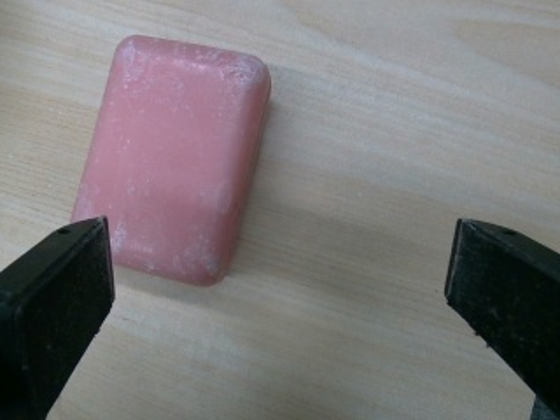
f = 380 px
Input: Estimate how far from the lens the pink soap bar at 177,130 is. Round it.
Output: That's 12 cm.
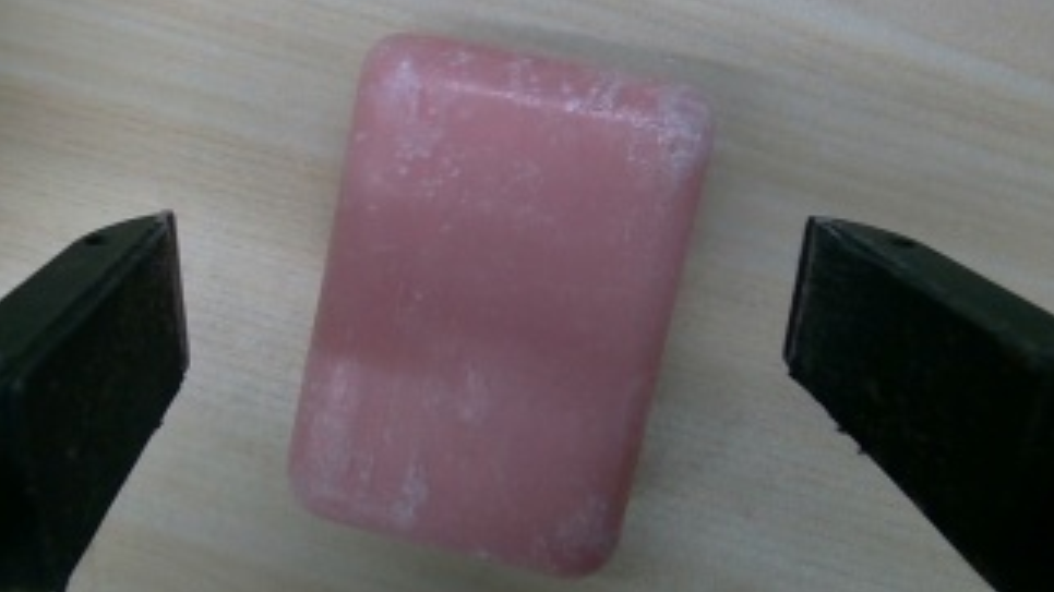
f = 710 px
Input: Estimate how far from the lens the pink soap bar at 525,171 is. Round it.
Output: That's 10 cm.
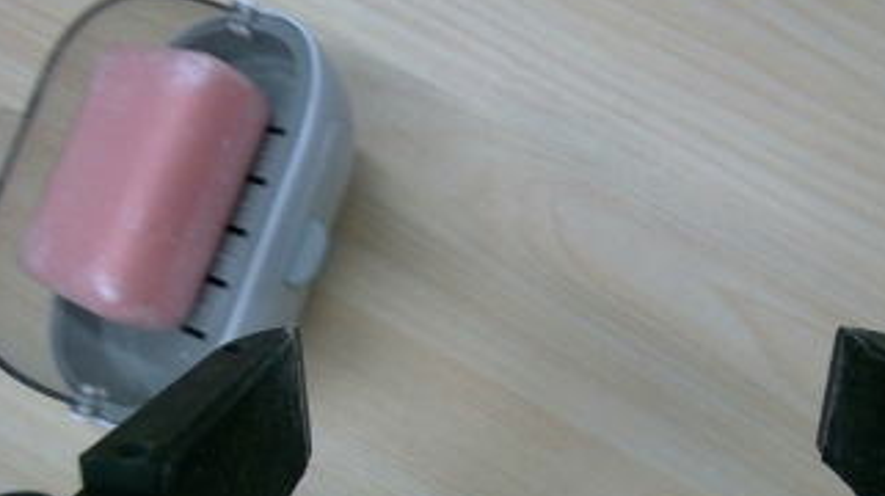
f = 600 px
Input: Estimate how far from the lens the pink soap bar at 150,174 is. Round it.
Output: That's 16 cm.
